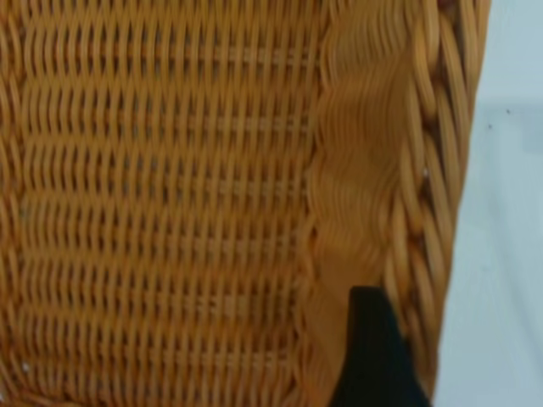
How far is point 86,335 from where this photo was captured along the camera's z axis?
21.8 centimetres

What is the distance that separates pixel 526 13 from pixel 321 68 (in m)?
0.073

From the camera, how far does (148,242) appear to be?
20.9 centimetres

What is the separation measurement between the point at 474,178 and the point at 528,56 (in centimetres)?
4.6

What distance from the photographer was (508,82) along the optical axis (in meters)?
0.185

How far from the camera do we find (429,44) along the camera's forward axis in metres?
0.110

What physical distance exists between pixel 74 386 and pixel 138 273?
6.0 cm

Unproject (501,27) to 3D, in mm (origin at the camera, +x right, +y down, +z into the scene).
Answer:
(78, -64, 183)

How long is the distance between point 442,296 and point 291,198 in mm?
93

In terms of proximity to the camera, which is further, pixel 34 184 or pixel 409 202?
pixel 34 184

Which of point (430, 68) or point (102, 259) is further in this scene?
point (102, 259)

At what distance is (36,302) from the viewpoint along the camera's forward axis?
0.221m

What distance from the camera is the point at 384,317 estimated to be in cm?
10.3

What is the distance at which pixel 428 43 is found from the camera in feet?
0.363

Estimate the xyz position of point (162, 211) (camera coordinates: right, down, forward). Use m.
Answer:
(-0.046, 0.001, 0.208)

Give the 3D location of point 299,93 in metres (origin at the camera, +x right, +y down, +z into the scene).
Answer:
(0.008, -0.044, 0.195)

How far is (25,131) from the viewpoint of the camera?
0.699ft

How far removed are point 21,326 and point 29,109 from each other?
9.1 cm

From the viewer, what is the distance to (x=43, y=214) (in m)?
0.215

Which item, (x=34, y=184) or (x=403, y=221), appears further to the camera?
(x=34, y=184)

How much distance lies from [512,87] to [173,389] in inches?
6.90
